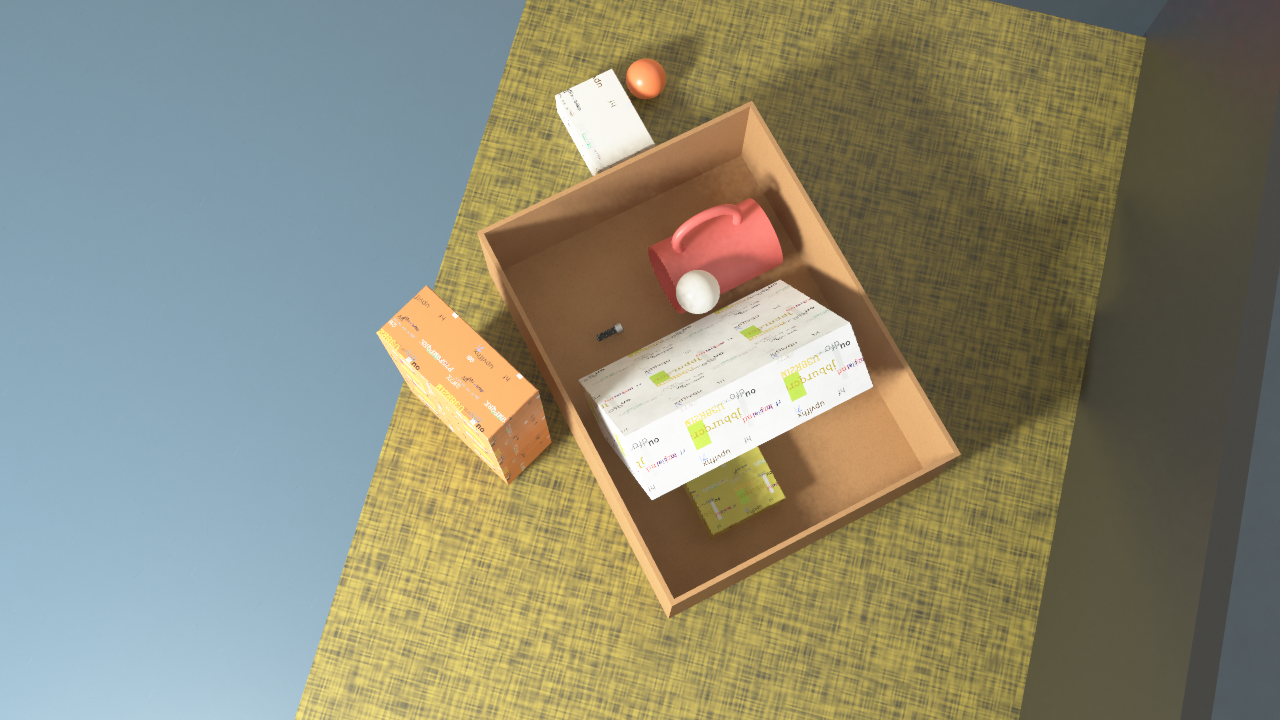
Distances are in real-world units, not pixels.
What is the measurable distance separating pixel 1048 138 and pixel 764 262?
0.357 meters

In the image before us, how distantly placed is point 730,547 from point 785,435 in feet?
0.415

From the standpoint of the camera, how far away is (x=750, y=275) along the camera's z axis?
141.8 cm

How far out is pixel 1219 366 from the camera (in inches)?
41.11

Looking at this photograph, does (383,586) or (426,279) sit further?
(426,279)

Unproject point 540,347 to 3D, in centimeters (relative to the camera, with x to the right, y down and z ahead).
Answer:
(-9.3, -1.2, 132.1)

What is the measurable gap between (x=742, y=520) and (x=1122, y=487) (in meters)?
0.357

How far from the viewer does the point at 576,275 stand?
1.464 meters

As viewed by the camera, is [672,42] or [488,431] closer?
[488,431]

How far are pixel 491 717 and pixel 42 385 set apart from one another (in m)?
1.241

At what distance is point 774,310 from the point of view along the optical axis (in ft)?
4.451

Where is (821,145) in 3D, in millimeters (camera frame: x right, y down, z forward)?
(194, -229, 1508)

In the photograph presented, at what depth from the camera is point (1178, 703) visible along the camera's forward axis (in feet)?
3.132

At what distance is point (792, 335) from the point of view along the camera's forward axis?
1288 millimetres

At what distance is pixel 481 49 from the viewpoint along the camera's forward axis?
94.65 inches

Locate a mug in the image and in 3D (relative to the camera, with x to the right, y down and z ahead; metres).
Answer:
[718, 248], at (0.077, -0.110, 1.394)

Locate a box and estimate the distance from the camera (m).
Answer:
(603, 122), 1.471 m

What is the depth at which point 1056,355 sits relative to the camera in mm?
1447

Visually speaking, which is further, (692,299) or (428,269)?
(428,269)
